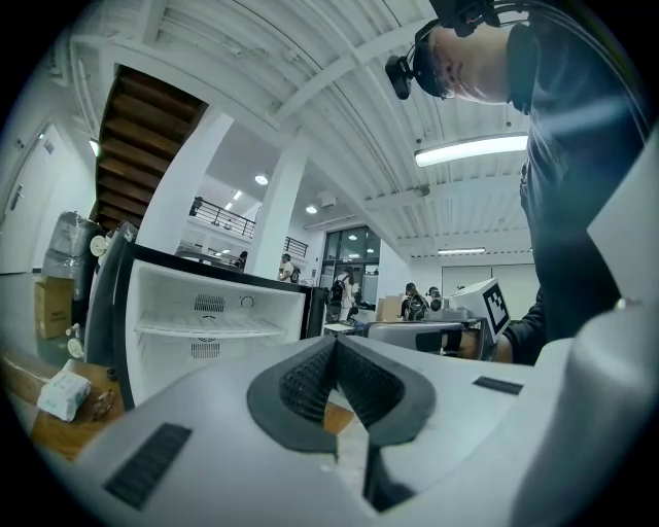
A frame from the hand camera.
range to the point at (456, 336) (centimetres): 14
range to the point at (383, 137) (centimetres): 142
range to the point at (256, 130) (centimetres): 122
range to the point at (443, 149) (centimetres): 108
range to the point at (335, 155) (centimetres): 180
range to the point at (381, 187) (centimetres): 226
